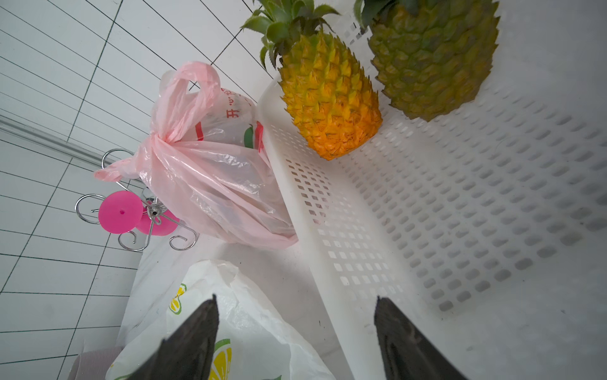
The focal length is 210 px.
> To avoid crossing, the arm entering from the image's left edge should take which object, the yellow pineapple at (328, 108) or the green pineapple at (433, 56)?
the yellow pineapple
> If this photo were printed as a transparency, would the basket at (459, 213) appear on the right or left when viewed face-down?
left
> To give the green pineapple at (433, 56) more sideways clearance from the yellow pineapple at (328, 108), which way should the green pineapple at (433, 56) be slid in the image, left or right?
right
